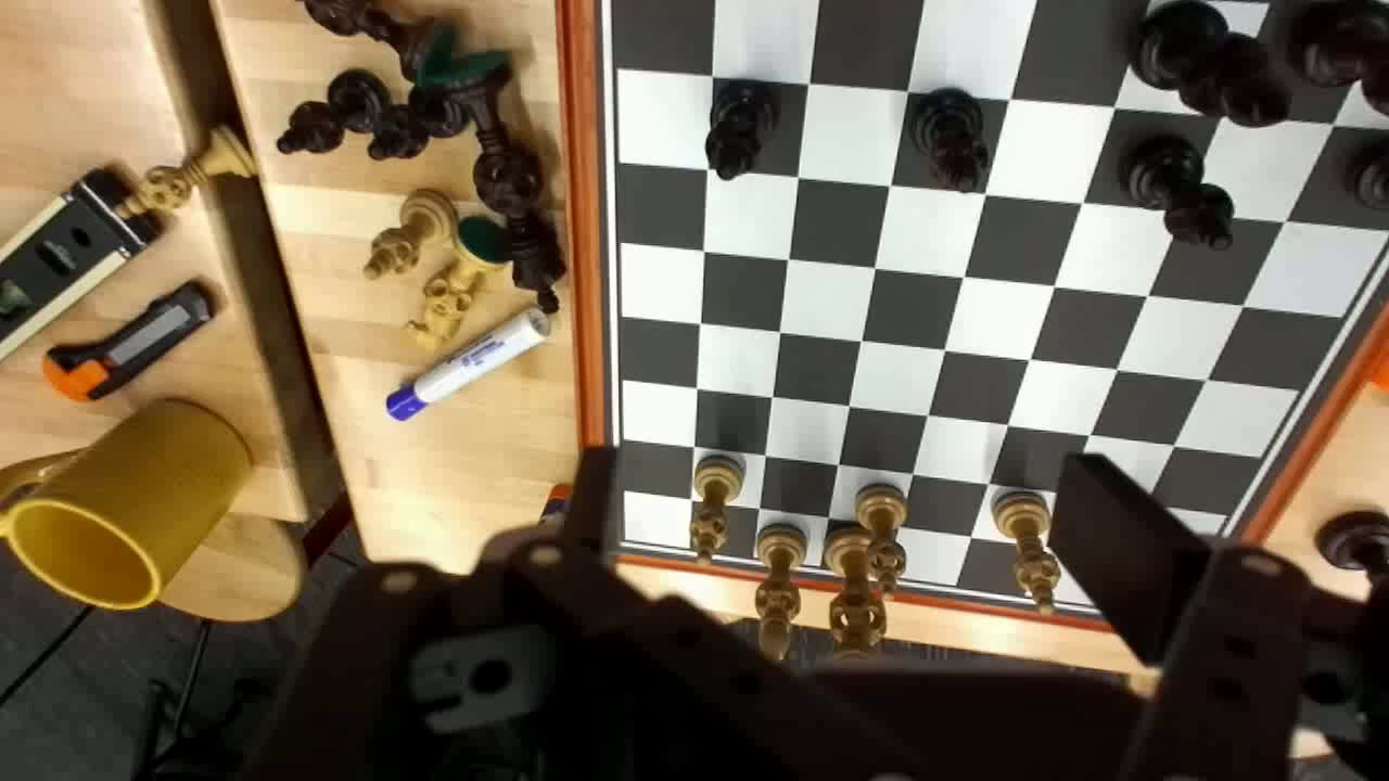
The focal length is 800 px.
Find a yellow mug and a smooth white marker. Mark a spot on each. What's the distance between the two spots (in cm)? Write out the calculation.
Yellow mug: at (113, 506), depth ≈ 43.9 cm
Smooth white marker: at (523, 332), depth ≈ 41.2 cm
Difference across the image ≈ 25.0 cm
Depth difference = 43.9 - 41.2 = 2.7 cm
Distance = √(difference across the image² + depth difference²) = √(25.0² + 2.7²) = 25.1 cm
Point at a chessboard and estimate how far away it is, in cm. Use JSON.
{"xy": [880, 329], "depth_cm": 38.3}
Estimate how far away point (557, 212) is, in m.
0.389
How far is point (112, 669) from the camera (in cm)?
239.7
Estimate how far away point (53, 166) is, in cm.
42.0
